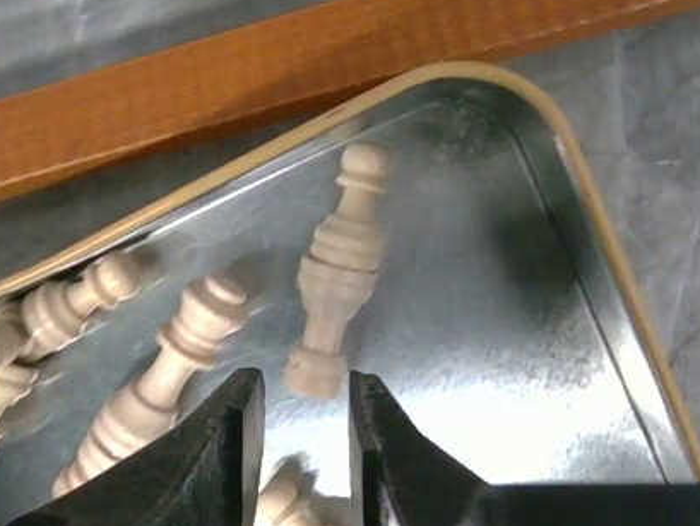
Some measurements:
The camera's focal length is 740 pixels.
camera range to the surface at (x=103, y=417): 172 mm
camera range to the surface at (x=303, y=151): 173 mm
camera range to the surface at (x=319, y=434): 183 mm
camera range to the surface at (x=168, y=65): 160 mm
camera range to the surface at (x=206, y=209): 179 mm
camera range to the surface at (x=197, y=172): 183 mm
